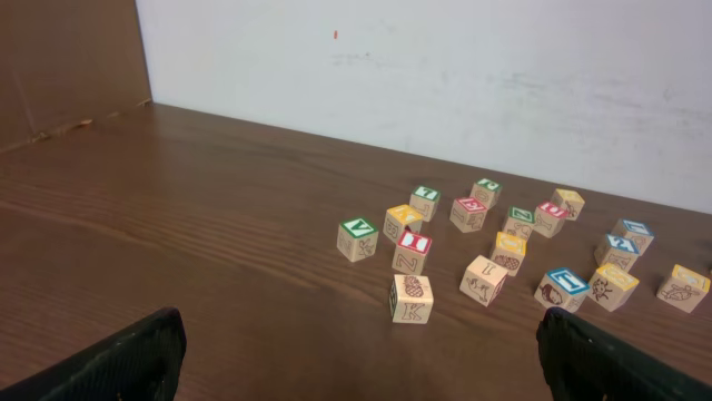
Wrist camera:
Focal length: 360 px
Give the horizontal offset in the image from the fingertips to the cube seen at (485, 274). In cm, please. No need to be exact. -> 12 right
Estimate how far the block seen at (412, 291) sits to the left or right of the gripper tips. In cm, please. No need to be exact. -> 4 right
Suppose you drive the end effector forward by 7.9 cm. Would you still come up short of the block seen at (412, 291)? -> Yep
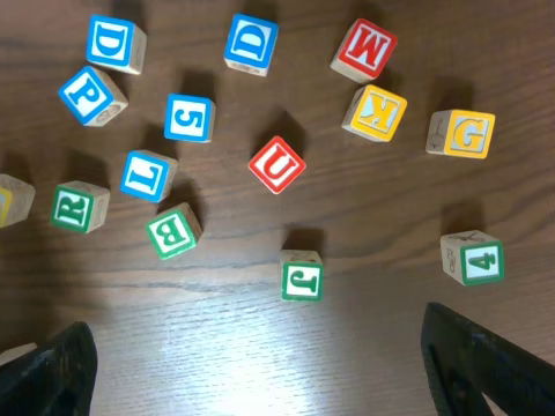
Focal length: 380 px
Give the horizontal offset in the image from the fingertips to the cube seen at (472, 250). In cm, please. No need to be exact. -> 16 right
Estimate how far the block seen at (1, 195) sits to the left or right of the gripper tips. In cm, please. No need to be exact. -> 18 left
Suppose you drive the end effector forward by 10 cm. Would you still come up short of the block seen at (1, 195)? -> Yep
